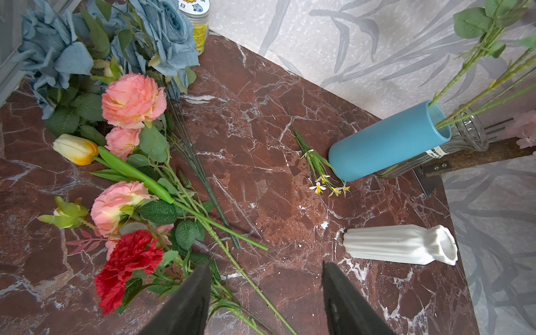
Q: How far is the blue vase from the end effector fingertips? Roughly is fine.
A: approximately 0.35 meters
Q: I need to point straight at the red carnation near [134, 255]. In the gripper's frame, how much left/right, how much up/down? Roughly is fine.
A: left 0.13 meters, down 0.07 meters
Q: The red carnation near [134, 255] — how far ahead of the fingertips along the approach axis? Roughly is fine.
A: approximately 0.07 meters
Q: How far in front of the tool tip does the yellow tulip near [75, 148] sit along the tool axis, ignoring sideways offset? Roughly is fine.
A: approximately 0.17 meters
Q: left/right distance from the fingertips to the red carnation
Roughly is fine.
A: left 0.13 meters
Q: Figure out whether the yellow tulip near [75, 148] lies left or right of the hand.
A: left
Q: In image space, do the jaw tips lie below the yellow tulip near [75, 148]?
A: yes
